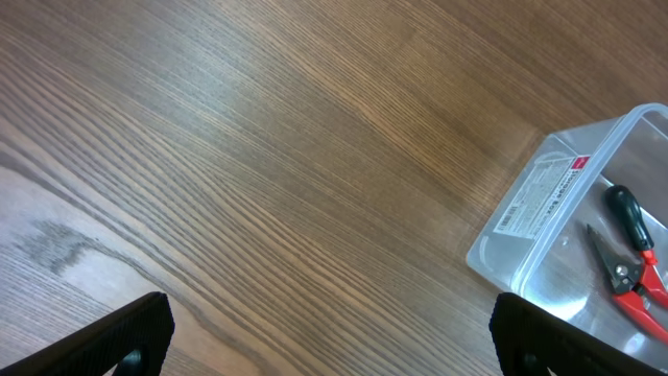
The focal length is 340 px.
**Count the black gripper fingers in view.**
Two

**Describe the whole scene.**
A brown wood-grain surface fills most of the view, with a clear plastic container at the right edge. Inside the container are a red-handled cutting or gripping tool and a tool with a dark handle. Two black gripper fingers reach in from the bottom of the image.

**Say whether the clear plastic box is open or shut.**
The clear plastic box is open.

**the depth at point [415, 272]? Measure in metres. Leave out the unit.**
0.330

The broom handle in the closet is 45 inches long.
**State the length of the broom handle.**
45 inches

